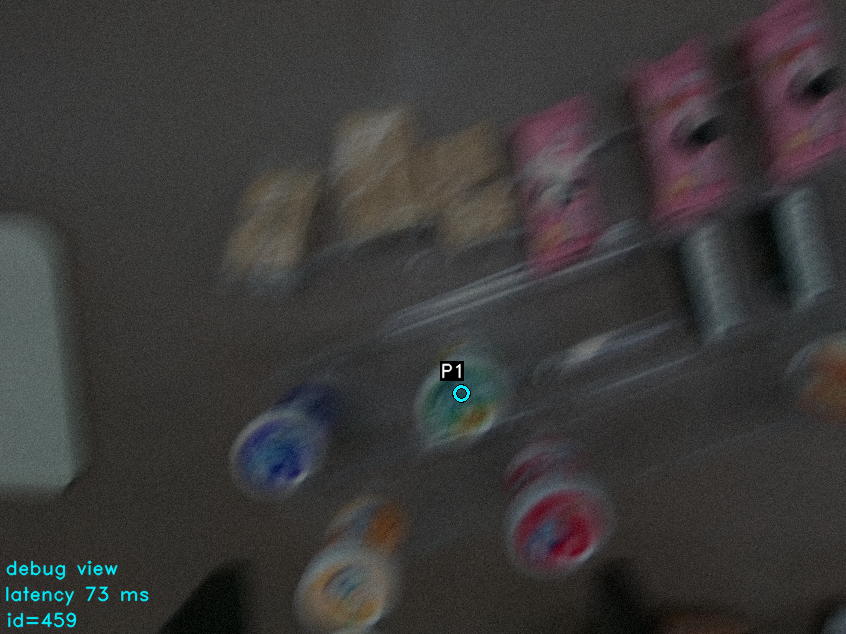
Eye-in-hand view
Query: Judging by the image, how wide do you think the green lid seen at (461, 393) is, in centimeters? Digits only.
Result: 5.5
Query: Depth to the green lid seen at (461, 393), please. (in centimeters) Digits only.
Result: 40.1
